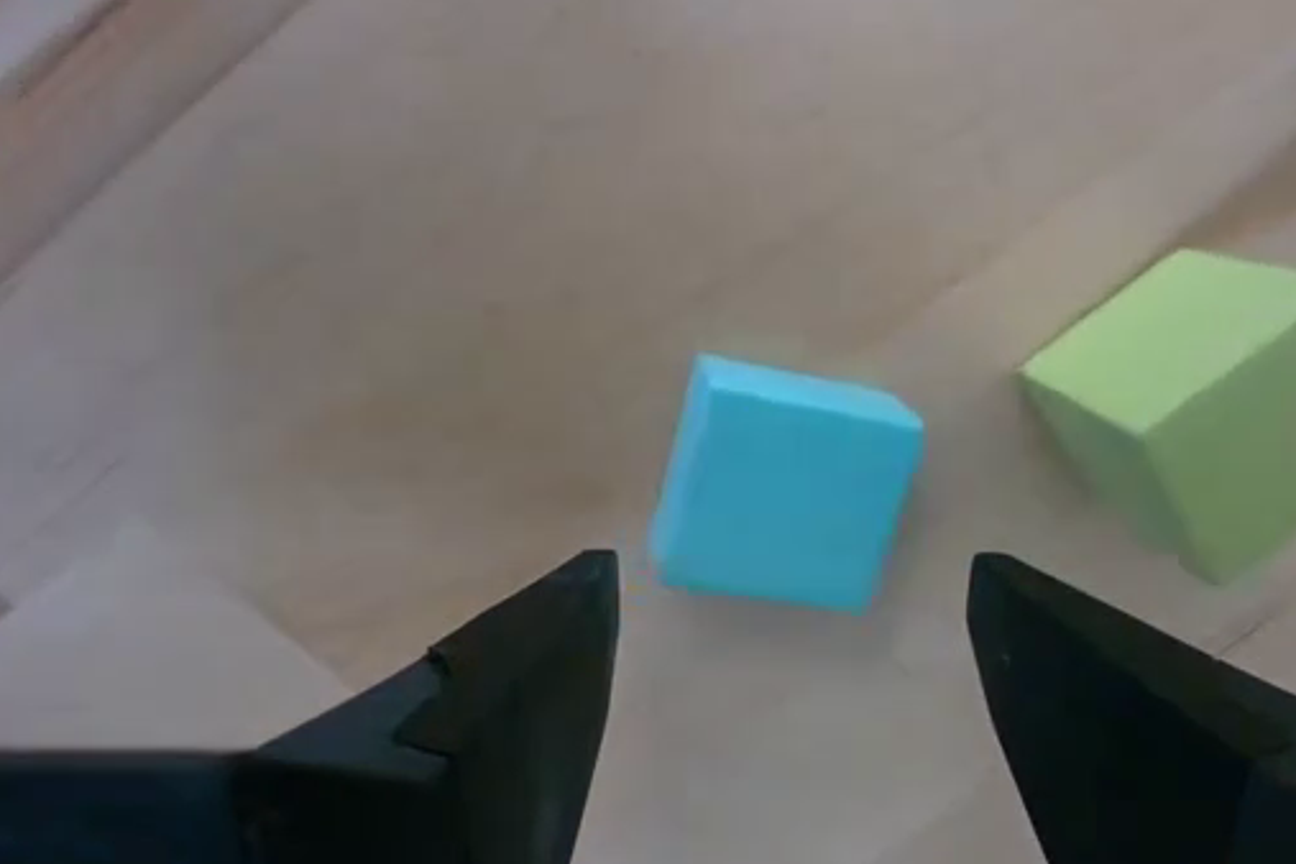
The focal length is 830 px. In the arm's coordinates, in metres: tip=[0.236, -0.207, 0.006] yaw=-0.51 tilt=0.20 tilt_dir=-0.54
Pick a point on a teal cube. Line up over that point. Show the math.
Teal cube: at (786, 481)
Going straight down, the gripper lands at: (799, 574)
Offset right in the image ≈ -0.002 m
Offset up in the image ≈ 0.014 m
Image right, in the arm's axes = (cos(yaw), sin(yaw)) = (cos(-0.51), sin(-0.51)) = (0.873, -0.488)
Image up, in the arm's axes = (-sin(yaw), cos(yaw)) = (0.488, 0.873)
Move = offset right × image right + offset up × image up = -0.002 × (0.873, -0.488) + 0.014 × (0.488, 0.873) = (0.005, 0.013) m
New position = tip + move = (0.236, -0.207) + (0.005, 0.013) = (0.241, -0.194) m
Distance to move = √(0.005² + 0.013²) = 0.014 m
Lined up before the move (within 0.02 m)? 0.014 < 0.02, so yes
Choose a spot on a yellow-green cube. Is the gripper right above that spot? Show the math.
Yellow-green cube: at (1215, 405)
Going straight down, the gripper lands at: (799, 574)
Offset right in the image ≈ 0.044 m
Offset up in the image ≈ 0.028 m
Image right, in the arm's axes = (cos(yaw), sin(yaw)) = (cos(-0.51), sin(-0.51)) = (0.873, -0.488)
Image up, in the arm's axes = (-sin(yaw), cos(yaw)) = (0.488, 0.873)
Move = offset right × image right + offset up × image up = 0.044 × (0.873, -0.488) + 0.028 × (0.488, 0.873) = (0.052, 0.003) m
New position = tip + move = (0.236, -0.207) + (0.052, 0.003) = (0.288, -0.204) m
Distance to move = √(0.052² + 0.003²) = 0.052 m
Lined up (within 0.02 m)? 0.052 ≥ 0.02, so no
